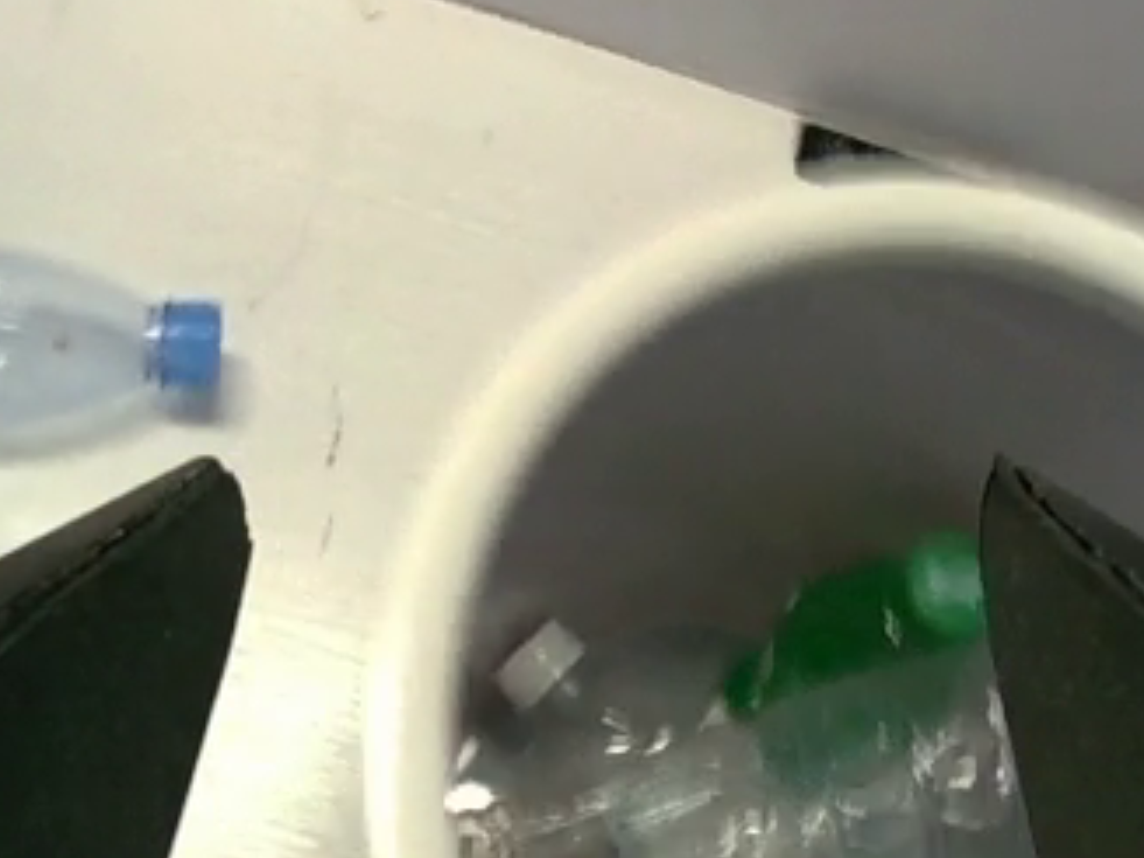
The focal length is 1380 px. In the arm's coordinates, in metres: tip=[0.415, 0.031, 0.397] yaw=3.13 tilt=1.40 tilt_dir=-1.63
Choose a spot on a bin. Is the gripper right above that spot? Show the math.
Bin: at (781, 393)
Where the gripper would land: (465, 714)
Error right in the image ≈ 0.079 m
Error up in the image ≈ 0.097 m
Image right, in the arm's axes = (cos(yaw), sin(yaw)) = (cos(3.13), sin(3.13)) = (-1.000, 0.012)
Image up, in the arm's axes = (-sin(yaw), cos(yaw)) = (-0.012, -1.000)
Move = error right × image right + error up × image up = 0.079 × (-1.000, 0.012) + 0.097 × (-0.012, -1.000) = (-0.080, -0.096) m
Target = tip + move = (0.415, 0.031) + (-0.080, -0.096) = (0.335, -0.065) m
Length of the move = √((-0.080)² + (-0.096)²) = 0.125 m
Lined up (within 0.02 m)? 0.125 ≥ 0.02, so no
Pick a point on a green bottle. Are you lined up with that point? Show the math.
Green bottle: at (914, 604)
Where the gripper would land: (465, 714)
Error right in the image ≈ 0.142 m
Error up in the image ≈ 0.068 m
Image right, in the arm's axes = (cos(yaw), sin(yaw)) = (cos(3.13), sin(3.13)) = (-1.000, 0.012)
Image up, in the arm's axes = (-sin(yaw), cos(yaw)) = (-0.012, -1.000)
Move = error right × image right + error up × image up = 0.142 × (-1.000, 0.012) + 0.068 × (-0.012, -1.000) = (-0.143, -0.066) m
Target = tip + move = (0.415, 0.031) + (-0.143, -0.066) = (0.272, -0.035) m
Length of the move = √((-0.143)² + (-0.066)²) = 0.157 m
Lined up (within 0.02 m)? 0.157 ≥ 0.02, so no
